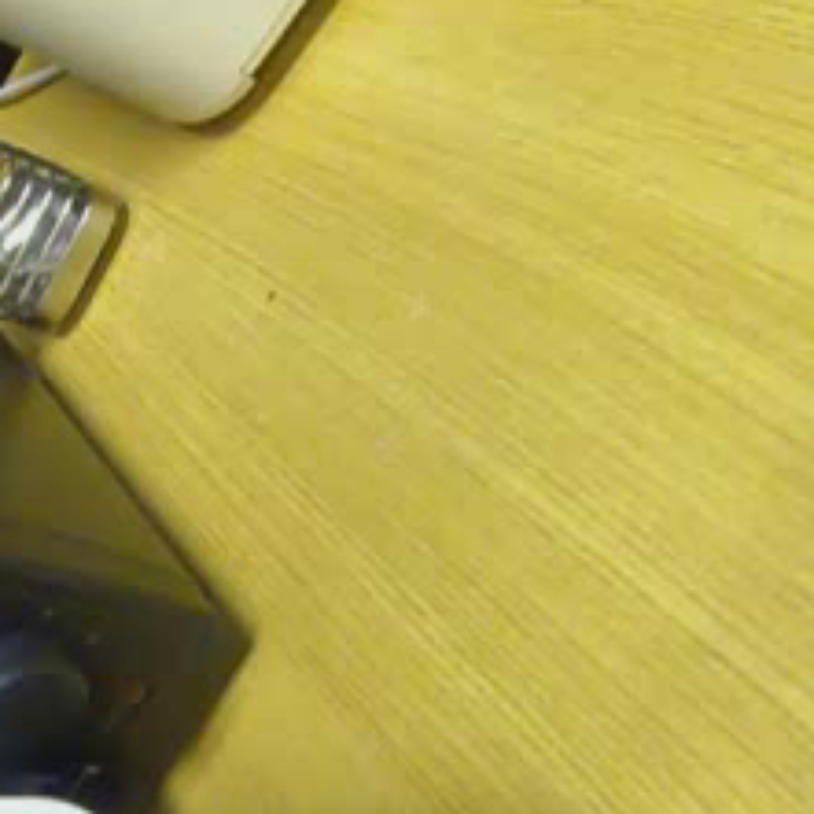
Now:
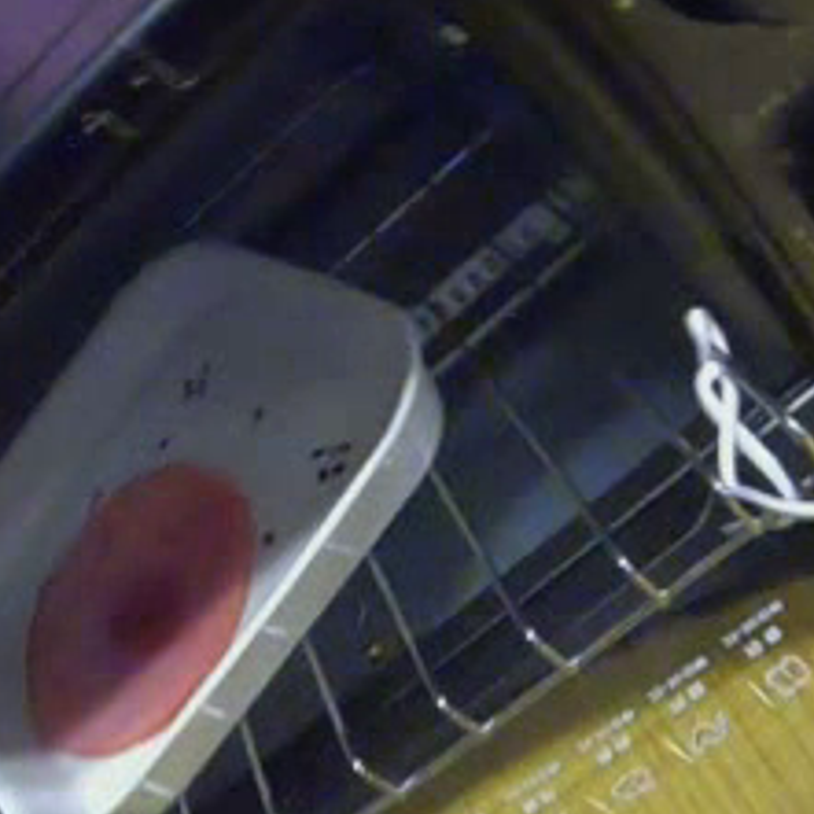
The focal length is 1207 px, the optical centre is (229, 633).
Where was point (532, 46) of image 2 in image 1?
out of view
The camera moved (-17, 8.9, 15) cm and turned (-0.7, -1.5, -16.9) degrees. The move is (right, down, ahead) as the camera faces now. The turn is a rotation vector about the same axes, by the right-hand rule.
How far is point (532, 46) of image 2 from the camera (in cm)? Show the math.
In image 1: out of view, so can't triangulate
Estimated depth ≈ 15.1 cm
